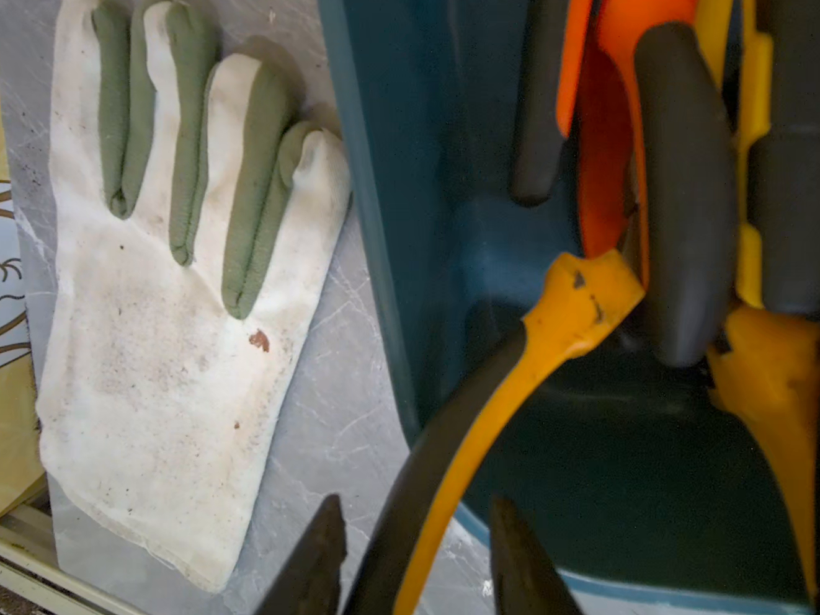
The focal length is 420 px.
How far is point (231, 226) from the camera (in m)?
0.163
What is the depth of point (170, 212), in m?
0.175
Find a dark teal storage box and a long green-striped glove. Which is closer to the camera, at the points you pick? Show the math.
Dark teal storage box: pixel (679, 516), depth ~ 10.9 cm
Long green-striped glove: pixel (200, 193), depth ~ 17.2 cm
Comparison: 10.9 < 17.2
Closer: dark teal storage box
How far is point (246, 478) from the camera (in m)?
0.209
